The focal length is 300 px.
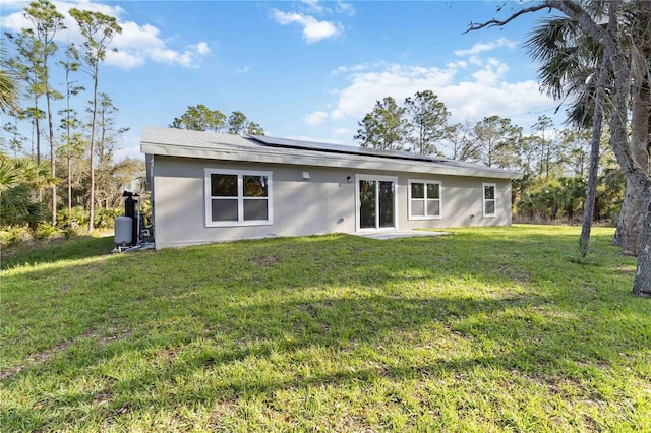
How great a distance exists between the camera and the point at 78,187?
19719mm

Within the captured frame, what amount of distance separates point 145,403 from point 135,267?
4.34 metres

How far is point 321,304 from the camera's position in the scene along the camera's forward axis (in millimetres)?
3658

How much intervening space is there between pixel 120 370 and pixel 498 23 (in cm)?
744

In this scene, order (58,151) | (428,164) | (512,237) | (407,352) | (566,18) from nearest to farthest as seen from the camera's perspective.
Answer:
(407,352) < (566,18) < (512,237) < (428,164) < (58,151)

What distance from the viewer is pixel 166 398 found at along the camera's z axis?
2.06m

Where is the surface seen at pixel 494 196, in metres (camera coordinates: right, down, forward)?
(7.58, -0.89, 13.53)

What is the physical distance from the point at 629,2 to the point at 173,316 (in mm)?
8429

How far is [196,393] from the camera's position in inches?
83.0

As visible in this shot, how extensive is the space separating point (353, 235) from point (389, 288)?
525cm

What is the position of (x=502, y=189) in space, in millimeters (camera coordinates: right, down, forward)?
(8076, -1226, 13758)

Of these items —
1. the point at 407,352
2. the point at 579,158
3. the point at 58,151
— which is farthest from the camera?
the point at 579,158

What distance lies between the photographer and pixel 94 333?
304 centimetres

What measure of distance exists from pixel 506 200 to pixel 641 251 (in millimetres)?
10573

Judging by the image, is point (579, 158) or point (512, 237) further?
point (579, 158)

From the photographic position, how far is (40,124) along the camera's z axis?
16422mm

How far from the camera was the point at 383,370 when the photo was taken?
2.35 metres

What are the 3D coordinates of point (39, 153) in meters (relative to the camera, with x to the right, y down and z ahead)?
(-14.57, -3.18, 15.38)

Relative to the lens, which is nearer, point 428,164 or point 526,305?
point 526,305

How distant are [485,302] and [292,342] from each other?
246 cm

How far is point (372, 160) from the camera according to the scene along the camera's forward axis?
10008 mm

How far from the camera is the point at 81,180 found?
19.7 m

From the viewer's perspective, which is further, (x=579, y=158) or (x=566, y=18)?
(x=579, y=158)
